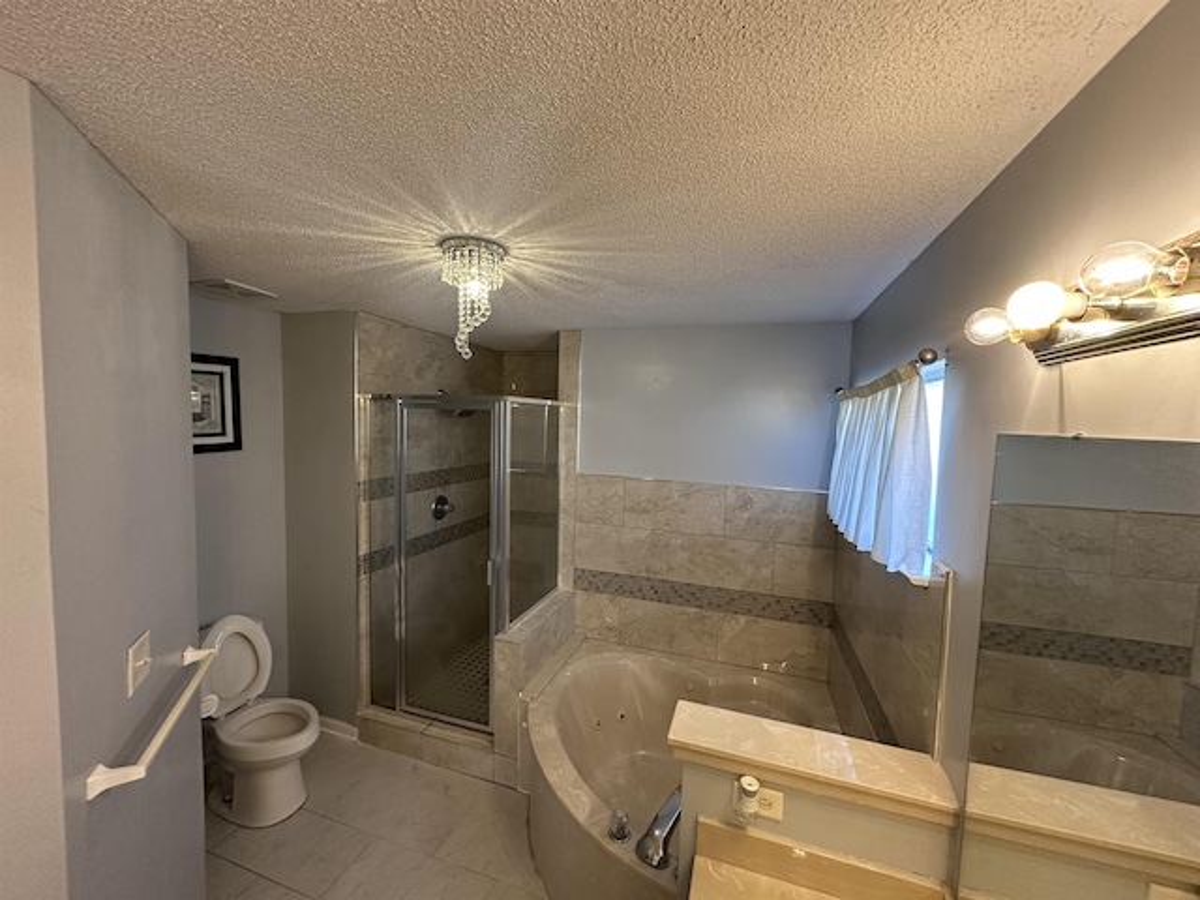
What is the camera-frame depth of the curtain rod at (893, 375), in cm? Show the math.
Edges: (839, 399), (938, 354)
Actual span across the line of sight ≈ 29.7 cm
Span in pixels = √((938 − 839)² + (399 − 354)²) = 109 px
Focal length ≈ 470 px
Depth = focal length × actual span / span in pixels = 470 × 29.7 / 109 = 128.1 cm
